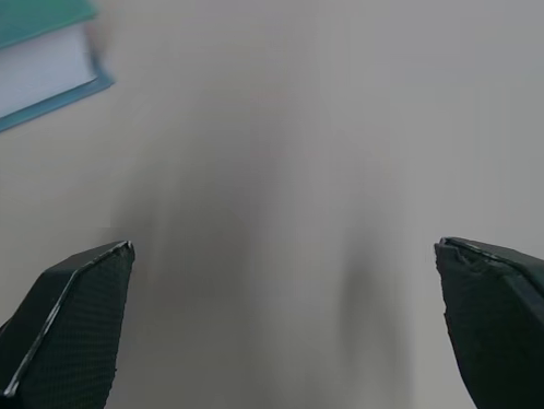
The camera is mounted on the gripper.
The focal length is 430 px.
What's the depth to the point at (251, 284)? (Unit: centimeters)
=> 13.8 cm
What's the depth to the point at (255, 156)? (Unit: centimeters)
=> 16.9 cm
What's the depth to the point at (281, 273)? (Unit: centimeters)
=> 14.3 cm
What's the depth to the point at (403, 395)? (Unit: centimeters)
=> 12.7 cm
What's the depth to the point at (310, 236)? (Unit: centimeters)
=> 15.3 cm
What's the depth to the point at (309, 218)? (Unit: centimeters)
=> 15.7 cm
